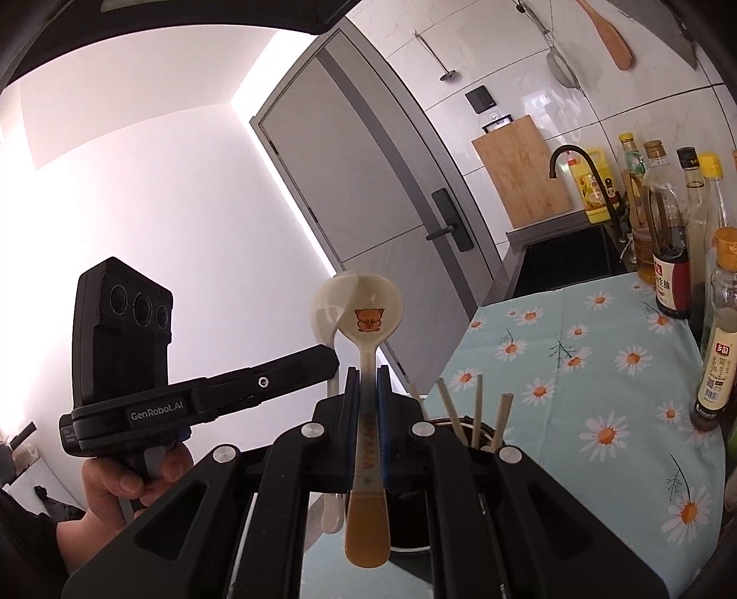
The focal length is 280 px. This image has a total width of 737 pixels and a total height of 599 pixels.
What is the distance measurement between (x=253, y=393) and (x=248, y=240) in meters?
1.431

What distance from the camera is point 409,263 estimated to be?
136.4cm

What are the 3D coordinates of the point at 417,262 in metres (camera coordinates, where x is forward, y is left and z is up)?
(1.337, -0.249, 0.210)

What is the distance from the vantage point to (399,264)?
140.1 cm

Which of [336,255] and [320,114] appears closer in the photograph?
[320,114]

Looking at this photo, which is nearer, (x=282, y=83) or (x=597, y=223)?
(x=597, y=223)

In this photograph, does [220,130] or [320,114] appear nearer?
[320,114]

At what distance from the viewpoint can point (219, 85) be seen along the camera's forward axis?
45.70 inches

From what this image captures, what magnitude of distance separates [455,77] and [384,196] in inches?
25.58

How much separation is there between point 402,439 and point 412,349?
5.305 feet

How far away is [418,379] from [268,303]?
104.1 cm

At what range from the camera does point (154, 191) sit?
1044mm

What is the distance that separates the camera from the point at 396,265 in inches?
55.64

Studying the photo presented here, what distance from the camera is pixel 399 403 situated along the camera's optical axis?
95mm

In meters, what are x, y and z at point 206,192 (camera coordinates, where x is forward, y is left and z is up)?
(1.238, 0.838, 0.598)

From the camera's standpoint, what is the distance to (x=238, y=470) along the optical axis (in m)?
0.060

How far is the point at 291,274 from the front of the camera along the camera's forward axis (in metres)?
1.523

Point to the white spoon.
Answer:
(328, 304)
